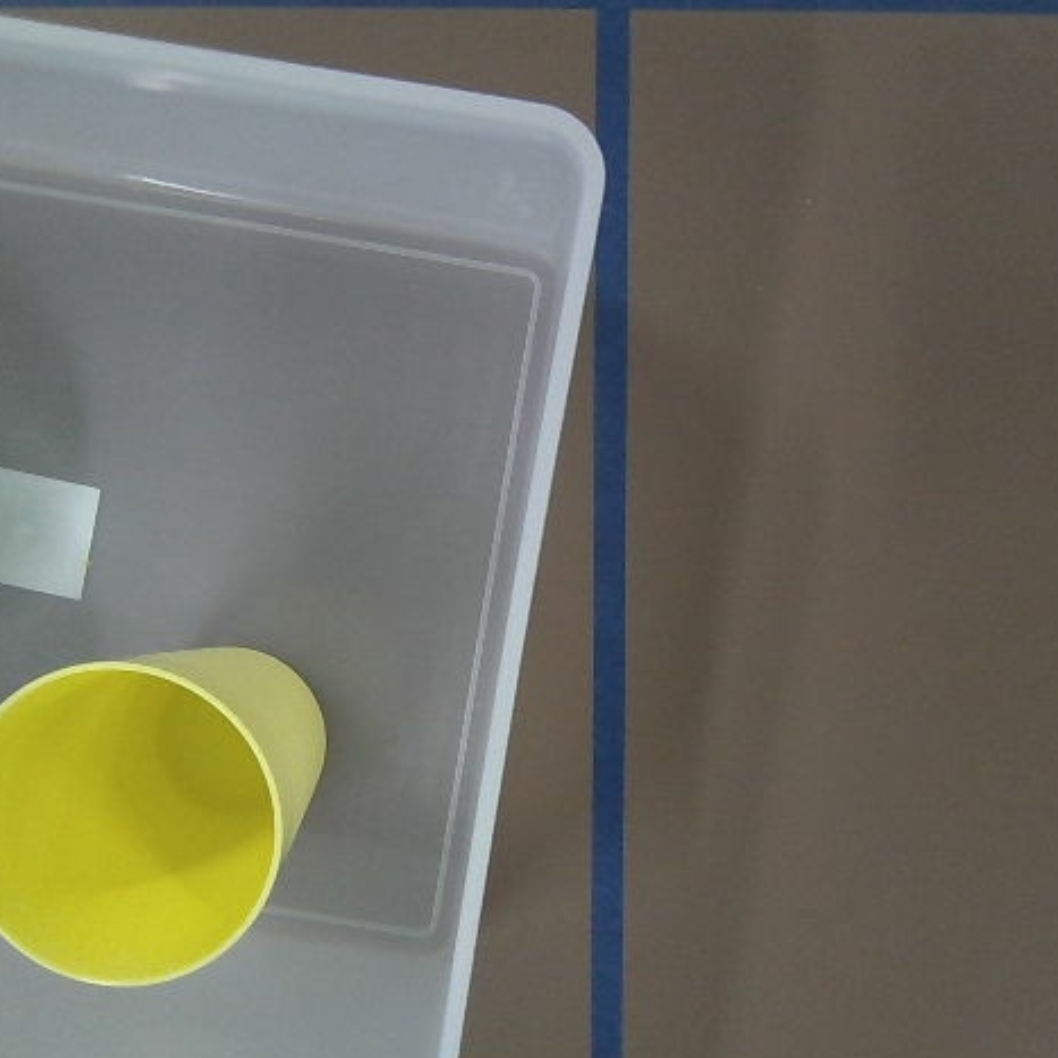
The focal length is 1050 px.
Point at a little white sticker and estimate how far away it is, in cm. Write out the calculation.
Location: (21, 526)
Edges: (7, 583), (31, 474)
Apparent span = √((31 − 7)² + (583 − 474)²) = 112 px
True span ≈ 3.4 cm
Distance from the camera = focal length × true span / apparent span = 1050 × 3.4 / 112 = 31.9 cm
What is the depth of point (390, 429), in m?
0.32
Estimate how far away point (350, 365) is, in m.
0.32
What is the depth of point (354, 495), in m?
0.32
